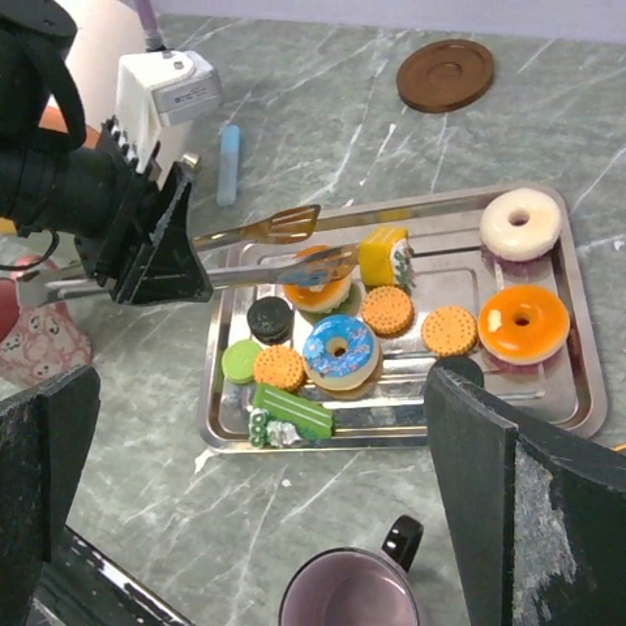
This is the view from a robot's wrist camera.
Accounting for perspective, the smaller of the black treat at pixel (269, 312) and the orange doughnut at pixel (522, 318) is the black treat.
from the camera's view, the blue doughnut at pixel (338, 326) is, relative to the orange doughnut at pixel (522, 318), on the left.
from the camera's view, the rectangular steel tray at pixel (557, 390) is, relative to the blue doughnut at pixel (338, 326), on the right.
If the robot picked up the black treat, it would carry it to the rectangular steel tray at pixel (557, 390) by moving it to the right in the frame.
